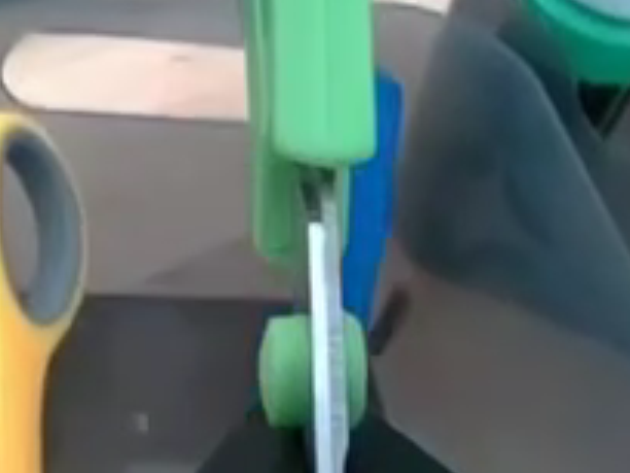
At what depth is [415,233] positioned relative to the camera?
269mm

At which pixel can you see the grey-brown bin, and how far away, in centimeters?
(131, 431), 21.3 centimeters

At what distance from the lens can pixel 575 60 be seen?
22.5 centimetres

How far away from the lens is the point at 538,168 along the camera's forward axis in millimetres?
238

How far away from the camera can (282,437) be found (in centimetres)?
9.3

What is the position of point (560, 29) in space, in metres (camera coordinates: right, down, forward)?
(0.052, -0.044, 0.222)

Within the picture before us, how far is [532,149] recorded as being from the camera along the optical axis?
0.775ft

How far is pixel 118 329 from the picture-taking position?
229 mm

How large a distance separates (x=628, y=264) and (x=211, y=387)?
10.1 centimetres

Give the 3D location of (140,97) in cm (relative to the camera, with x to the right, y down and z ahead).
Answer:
(-5.2, -4.1, 28.9)

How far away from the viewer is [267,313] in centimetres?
24.5

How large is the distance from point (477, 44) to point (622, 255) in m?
0.058

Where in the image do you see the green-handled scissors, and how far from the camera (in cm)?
(310, 29), 8.7 cm

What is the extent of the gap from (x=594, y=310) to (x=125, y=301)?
0.119 meters

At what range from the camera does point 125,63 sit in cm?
29.8
